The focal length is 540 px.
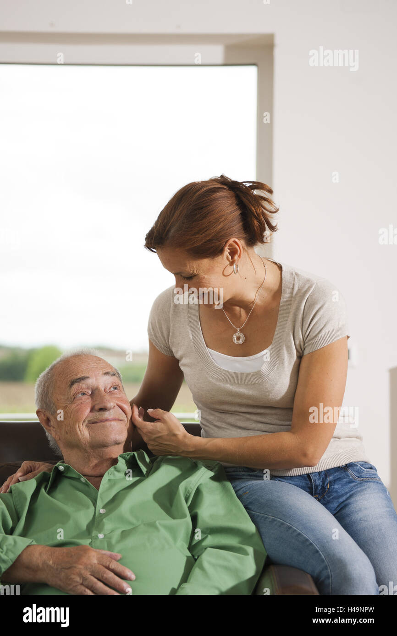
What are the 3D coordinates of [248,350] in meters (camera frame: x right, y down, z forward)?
(0.15, 0.10, 1.65)

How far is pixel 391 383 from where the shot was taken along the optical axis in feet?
8.48

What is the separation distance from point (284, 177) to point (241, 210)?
110 centimetres

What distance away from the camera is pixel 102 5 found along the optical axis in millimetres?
2590

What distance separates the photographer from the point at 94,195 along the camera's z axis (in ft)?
9.03

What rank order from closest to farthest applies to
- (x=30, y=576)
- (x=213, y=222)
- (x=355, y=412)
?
1. (x=30, y=576)
2. (x=213, y=222)
3. (x=355, y=412)

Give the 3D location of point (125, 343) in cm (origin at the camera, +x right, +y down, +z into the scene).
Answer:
(-37, 13, 276)

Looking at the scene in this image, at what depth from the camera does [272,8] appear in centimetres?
260

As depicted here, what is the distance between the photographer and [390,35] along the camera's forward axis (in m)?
2.61

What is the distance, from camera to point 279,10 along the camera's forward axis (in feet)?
8.52

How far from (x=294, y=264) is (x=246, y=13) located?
1.24 meters

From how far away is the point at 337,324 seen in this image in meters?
1.54

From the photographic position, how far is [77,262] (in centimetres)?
276

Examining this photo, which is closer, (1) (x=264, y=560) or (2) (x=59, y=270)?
(1) (x=264, y=560)

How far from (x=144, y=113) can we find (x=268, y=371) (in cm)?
176

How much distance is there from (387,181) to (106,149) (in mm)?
1421

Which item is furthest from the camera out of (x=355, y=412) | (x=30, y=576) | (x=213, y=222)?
(x=355, y=412)

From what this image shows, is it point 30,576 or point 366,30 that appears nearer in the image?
point 30,576

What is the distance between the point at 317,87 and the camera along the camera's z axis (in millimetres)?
2604

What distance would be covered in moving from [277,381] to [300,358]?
0.34 feet

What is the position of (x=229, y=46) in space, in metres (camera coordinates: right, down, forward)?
(0.16, -1.36, 2.69)

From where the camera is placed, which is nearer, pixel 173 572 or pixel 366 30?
pixel 173 572

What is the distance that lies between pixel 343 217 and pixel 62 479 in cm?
179
